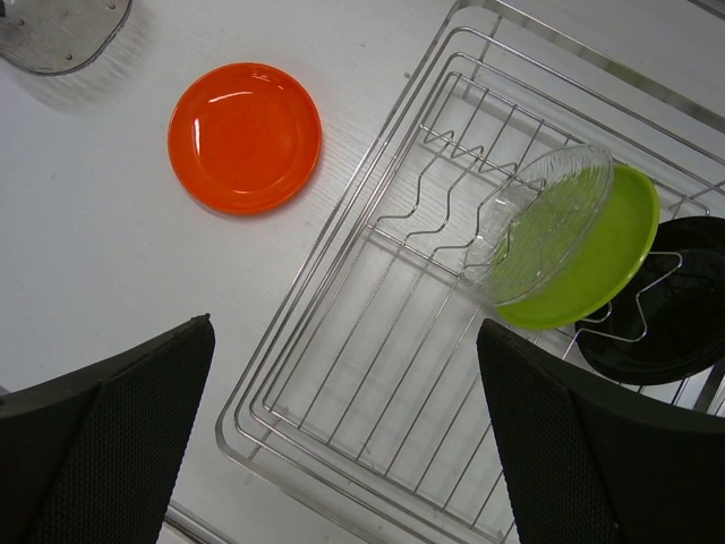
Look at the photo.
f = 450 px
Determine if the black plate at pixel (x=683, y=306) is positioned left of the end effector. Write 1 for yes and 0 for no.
0
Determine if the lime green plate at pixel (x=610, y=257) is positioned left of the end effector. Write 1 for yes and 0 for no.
0
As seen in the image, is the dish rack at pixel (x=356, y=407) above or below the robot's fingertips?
below
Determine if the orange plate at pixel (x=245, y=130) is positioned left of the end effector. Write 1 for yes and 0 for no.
1
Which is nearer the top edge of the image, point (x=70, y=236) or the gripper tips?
point (x=70, y=236)
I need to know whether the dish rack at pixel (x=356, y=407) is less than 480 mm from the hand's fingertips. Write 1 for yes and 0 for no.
1
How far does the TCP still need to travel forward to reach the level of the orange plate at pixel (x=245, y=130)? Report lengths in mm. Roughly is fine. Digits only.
311
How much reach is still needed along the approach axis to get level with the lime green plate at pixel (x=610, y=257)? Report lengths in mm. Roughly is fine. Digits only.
126
